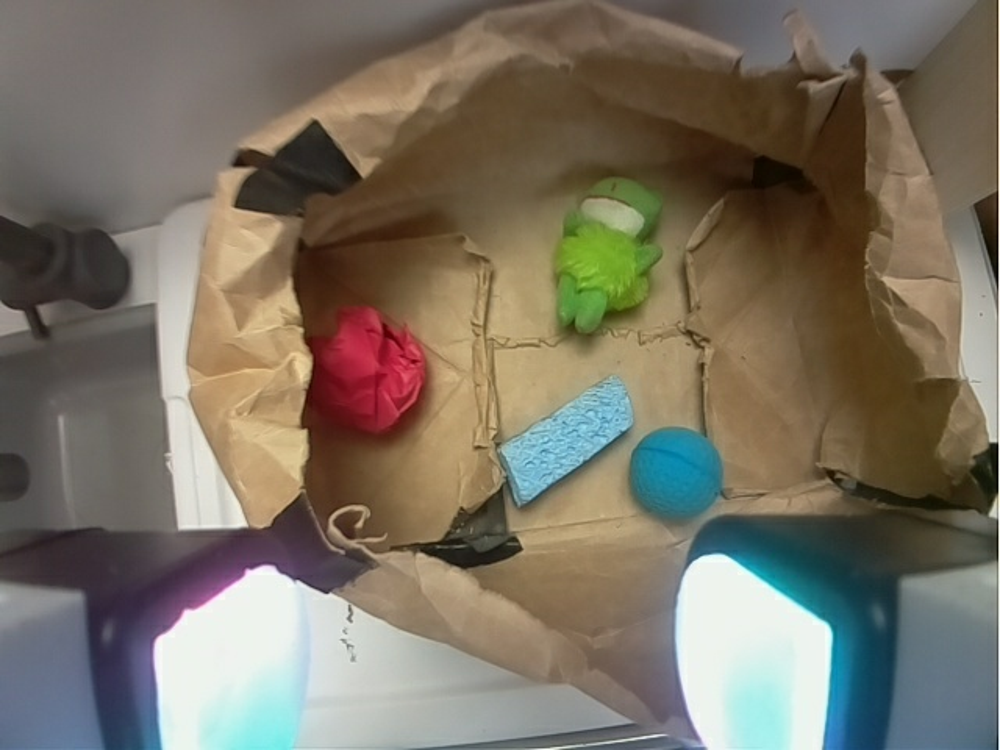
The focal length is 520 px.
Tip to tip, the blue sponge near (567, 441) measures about 2.6 inches.
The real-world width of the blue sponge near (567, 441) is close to 1.1 inches.
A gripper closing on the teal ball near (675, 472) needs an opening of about 1.5 inches.
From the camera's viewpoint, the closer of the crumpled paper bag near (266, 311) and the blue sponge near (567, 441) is the crumpled paper bag.
